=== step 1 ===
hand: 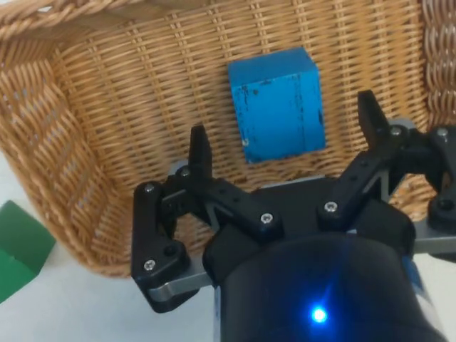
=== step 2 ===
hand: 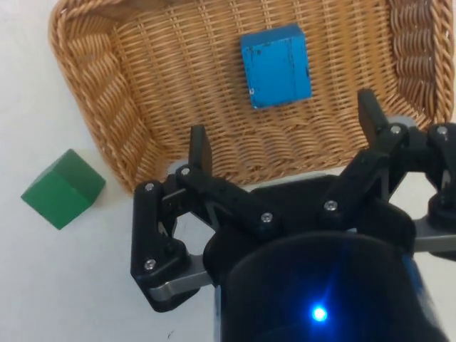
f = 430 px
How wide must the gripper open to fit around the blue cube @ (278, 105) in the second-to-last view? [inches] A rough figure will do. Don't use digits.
Two inches
